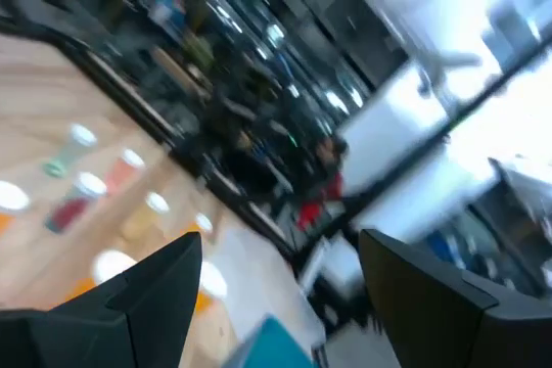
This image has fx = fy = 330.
fingertips—the white cap at pixel (83,134) distance? Answer: 331 mm
How far apart are the fingertips and the teal bin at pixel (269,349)? Answer: 326 mm
